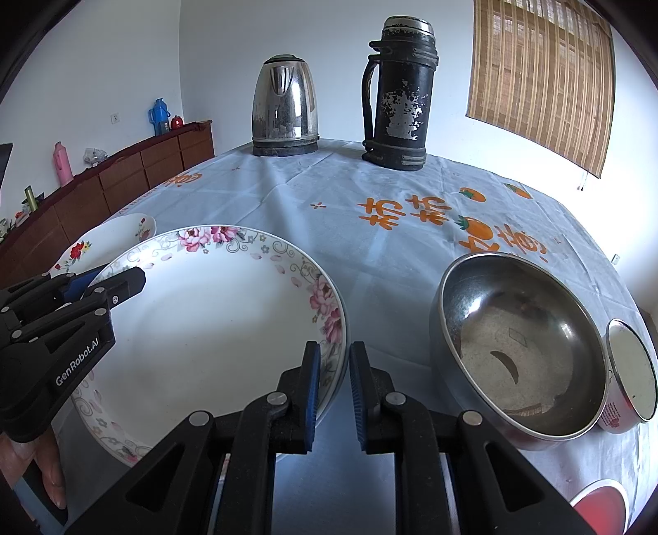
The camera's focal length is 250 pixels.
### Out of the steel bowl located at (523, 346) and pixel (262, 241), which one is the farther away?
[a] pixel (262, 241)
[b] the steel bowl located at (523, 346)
a

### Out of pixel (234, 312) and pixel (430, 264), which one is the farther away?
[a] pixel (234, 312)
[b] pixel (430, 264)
b

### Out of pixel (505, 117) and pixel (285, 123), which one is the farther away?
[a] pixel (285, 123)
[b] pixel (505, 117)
b

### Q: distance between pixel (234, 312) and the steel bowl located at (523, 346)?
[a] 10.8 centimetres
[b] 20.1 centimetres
b

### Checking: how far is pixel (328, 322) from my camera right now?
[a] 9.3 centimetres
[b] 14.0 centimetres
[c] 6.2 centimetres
b

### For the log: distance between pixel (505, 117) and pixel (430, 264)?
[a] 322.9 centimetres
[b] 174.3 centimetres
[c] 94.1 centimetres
b

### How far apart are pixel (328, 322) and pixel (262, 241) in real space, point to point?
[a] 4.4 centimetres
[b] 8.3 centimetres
b

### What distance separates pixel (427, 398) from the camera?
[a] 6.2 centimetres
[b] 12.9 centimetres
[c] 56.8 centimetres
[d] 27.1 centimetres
b

